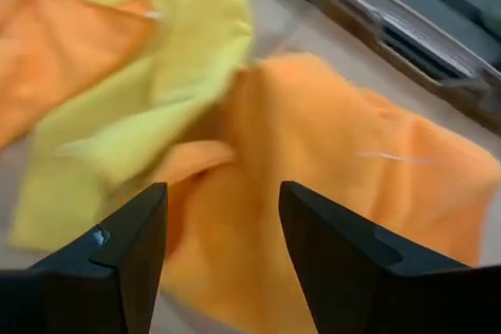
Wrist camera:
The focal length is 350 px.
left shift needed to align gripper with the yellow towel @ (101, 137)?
yes

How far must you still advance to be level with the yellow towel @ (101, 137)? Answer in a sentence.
It's 10.0 centimetres.

